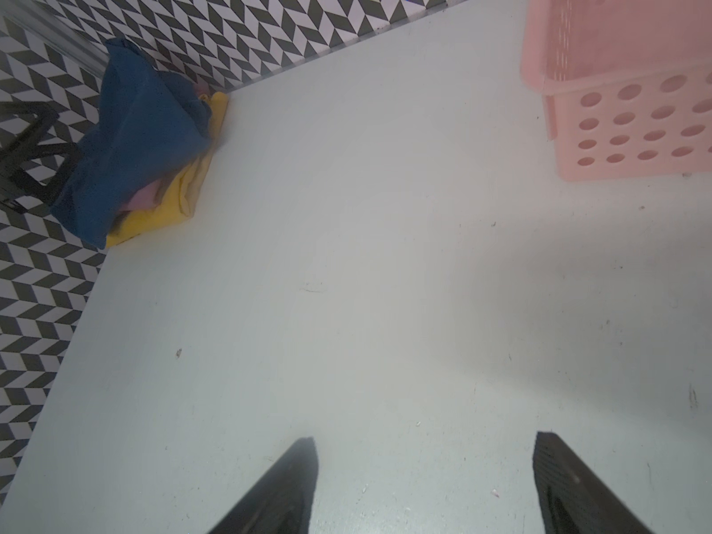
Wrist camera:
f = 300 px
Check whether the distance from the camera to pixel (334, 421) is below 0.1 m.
Nope

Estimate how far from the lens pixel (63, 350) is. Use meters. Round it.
About 0.57 m

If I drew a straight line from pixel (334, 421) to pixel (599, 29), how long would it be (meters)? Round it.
About 0.33 m

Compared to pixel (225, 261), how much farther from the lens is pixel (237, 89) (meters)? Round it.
About 0.17 m

